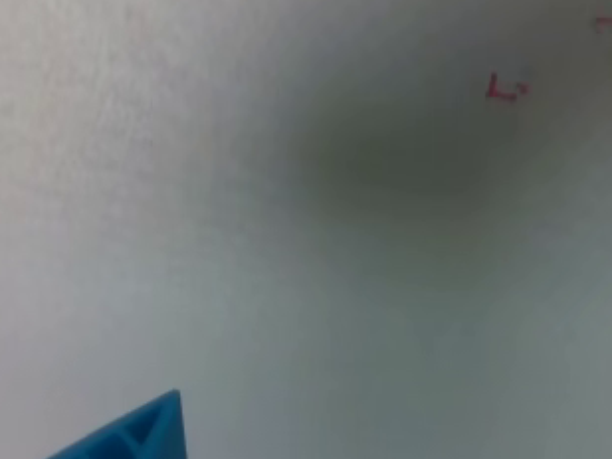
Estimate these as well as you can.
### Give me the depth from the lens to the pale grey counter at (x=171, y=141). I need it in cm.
Roughly 40.3 centimetres from the viewpoint.

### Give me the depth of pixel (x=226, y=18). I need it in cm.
Roughly 38.9 centimetres from the viewpoint.

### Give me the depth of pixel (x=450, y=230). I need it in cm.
Roughly 40.7 centimetres from the viewpoint.

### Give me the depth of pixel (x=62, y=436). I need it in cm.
Roughly 44.3 centimetres from the viewpoint.

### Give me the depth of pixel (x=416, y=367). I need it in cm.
Roughly 42.5 centimetres from the viewpoint.

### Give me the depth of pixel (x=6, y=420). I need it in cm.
Roughly 44.2 centimetres from the viewpoint.

